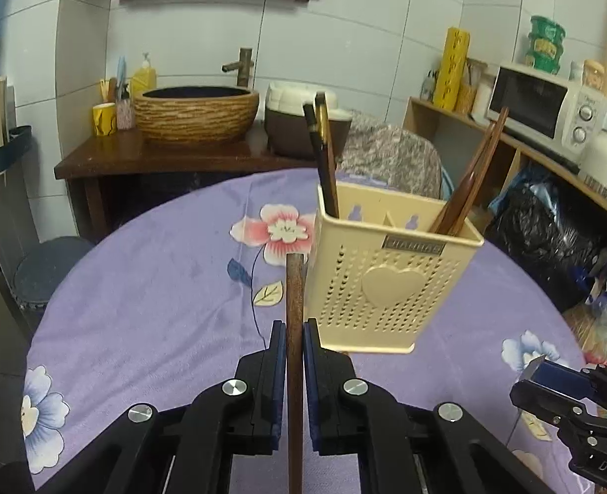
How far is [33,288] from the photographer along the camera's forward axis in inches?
22.13

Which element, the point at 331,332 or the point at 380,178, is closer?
the point at 331,332

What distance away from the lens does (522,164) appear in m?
0.734

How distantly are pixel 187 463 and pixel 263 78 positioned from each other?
1.214 metres

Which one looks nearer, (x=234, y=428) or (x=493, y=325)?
(x=234, y=428)

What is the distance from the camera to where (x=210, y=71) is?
97.1 centimetres

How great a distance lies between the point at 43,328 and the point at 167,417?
310mm

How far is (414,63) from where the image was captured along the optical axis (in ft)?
3.654

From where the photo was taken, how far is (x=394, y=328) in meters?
0.290

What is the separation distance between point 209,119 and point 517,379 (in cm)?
81.5

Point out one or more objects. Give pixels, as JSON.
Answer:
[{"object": "brown chopstick", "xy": [294, 296]}]

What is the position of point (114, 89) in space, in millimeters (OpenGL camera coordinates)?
(-680, 573, -841)

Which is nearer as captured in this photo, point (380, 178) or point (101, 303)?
point (101, 303)

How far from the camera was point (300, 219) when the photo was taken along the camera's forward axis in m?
0.507

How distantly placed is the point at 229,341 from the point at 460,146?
1.296 m

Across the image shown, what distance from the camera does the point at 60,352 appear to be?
0.742ft

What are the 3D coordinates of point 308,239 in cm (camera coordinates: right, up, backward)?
(0.8, 1.1, -46.2)

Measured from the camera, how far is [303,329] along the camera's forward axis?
111 mm
